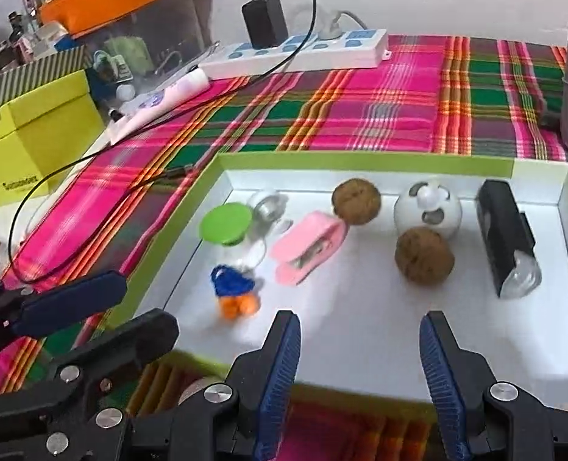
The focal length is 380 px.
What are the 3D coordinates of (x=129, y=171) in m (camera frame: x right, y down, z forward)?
(-0.163, -0.060, 0.366)

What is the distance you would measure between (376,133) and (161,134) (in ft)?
0.808

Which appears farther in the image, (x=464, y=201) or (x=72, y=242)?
(x=72, y=242)

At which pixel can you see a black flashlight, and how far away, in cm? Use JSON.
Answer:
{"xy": [505, 238], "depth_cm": 15.8}

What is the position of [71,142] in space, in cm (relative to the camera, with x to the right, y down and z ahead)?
(-28.8, -11.1, 43.1)

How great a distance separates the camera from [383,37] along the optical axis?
15.48 inches

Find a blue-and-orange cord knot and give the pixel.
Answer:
(234, 290)

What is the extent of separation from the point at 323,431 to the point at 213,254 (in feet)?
0.444

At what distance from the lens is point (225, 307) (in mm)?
203

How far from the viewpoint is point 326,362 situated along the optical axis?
0.174 metres

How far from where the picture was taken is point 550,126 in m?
0.241

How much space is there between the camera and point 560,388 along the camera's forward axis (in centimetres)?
12.3

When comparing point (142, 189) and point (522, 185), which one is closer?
point (522, 185)

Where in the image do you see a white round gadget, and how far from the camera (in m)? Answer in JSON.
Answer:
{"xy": [428, 208], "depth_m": 0.195}

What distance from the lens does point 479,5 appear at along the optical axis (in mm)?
406

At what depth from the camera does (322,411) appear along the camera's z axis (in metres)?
0.157

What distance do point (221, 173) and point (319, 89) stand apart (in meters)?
0.170

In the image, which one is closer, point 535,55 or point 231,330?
point 231,330

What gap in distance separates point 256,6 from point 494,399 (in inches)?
18.48

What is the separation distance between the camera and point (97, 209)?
0.338 meters

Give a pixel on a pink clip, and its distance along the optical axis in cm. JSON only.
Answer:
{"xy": [309, 246], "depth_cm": 19.9}
